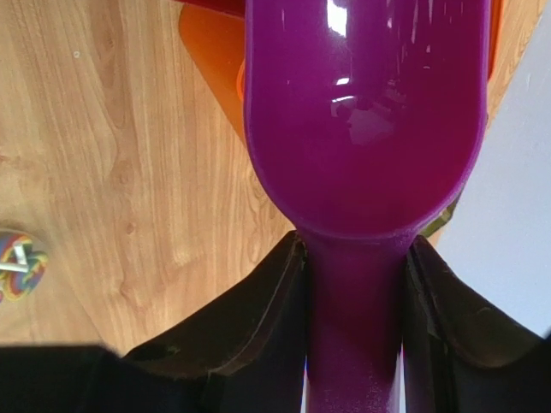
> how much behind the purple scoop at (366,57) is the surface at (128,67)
172 mm
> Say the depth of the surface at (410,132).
108 mm
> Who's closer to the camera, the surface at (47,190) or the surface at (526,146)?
the surface at (47,190)
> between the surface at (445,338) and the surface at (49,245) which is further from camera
the surface at (49,245)
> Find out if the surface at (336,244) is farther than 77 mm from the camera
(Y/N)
Y
